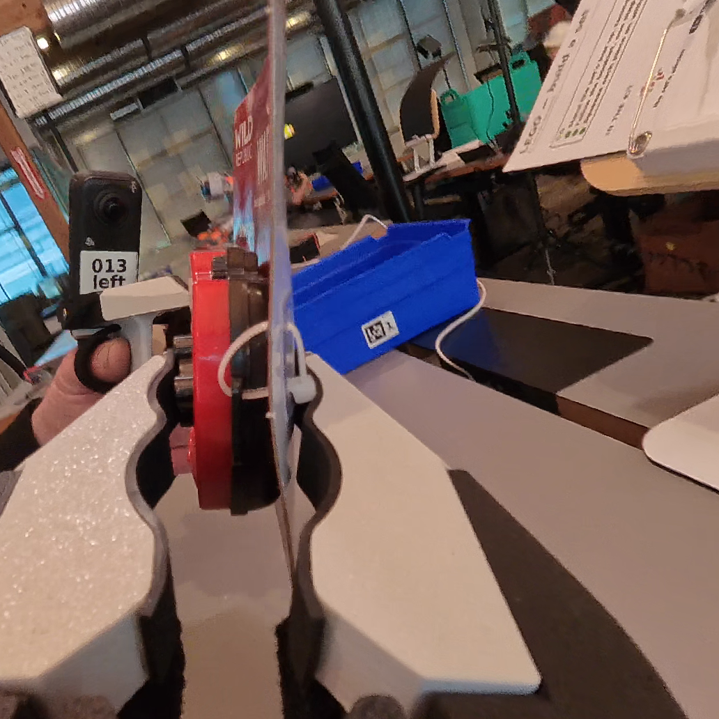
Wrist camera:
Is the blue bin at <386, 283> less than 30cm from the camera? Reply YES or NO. NO
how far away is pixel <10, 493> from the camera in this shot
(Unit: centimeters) Approximately 7.6cm
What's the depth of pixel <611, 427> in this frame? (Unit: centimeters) Approximately 44.4cm
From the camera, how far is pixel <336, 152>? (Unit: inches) Approximately 114.1in
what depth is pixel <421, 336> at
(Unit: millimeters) Approximately 713mm
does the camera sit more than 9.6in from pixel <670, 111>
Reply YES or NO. YES
